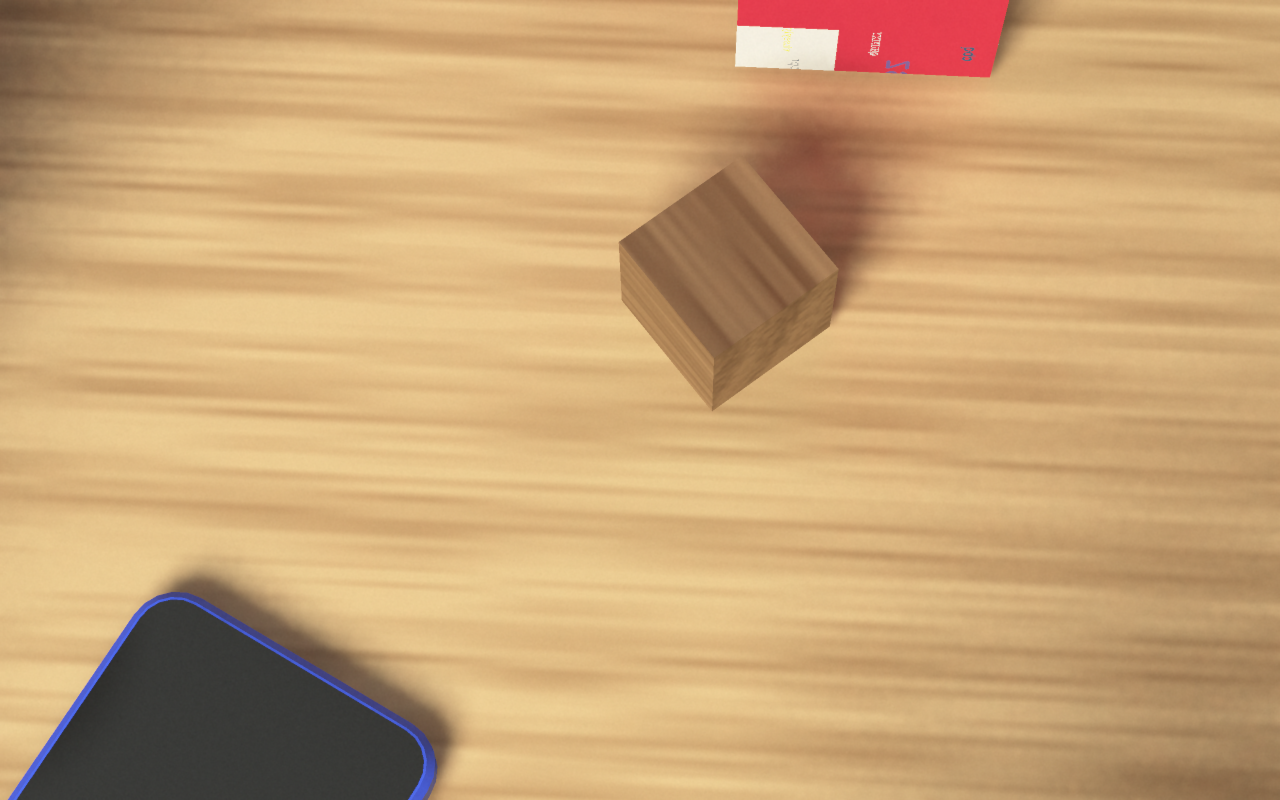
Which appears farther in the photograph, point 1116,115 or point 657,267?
point 1116,115

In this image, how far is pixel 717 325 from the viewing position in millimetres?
512

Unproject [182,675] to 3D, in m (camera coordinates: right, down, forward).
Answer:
(-0.090, 0.054, 0.513)

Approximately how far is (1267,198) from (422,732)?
0.211 m

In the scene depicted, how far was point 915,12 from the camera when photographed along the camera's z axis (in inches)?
21.17

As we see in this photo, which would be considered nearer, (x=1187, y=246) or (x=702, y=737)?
(x=702, y=737)

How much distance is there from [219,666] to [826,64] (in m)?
0.182

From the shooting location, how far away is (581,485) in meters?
0.534

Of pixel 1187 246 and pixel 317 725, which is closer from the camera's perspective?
pixel 317 725

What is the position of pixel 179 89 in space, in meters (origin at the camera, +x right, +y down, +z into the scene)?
(-0.100, -0.068, 0.566)

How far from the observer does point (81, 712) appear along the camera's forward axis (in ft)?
1.676

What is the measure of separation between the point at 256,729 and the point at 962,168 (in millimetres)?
190

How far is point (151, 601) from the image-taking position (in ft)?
1.704

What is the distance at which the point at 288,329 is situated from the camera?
0.547 metres

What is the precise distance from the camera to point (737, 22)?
1.792 ft

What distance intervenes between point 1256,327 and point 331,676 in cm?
20.4

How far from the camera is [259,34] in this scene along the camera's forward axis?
570 millimetres
